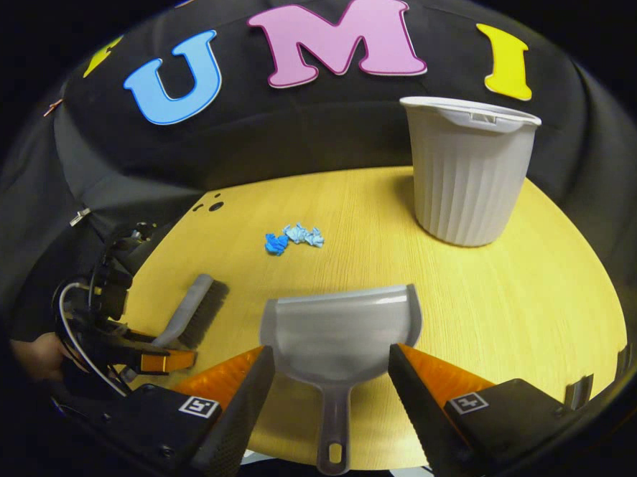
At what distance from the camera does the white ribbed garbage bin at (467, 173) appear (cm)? 24.7 cm or so.
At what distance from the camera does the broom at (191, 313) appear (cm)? 29.7 cm or so.
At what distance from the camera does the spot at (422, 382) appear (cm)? 8.3 cm or so.
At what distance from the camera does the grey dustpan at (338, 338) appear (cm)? 25.7 cm or so.
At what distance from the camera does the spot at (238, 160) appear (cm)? 65.3 cm or so.
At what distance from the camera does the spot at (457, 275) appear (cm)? 29.5 cm or so.
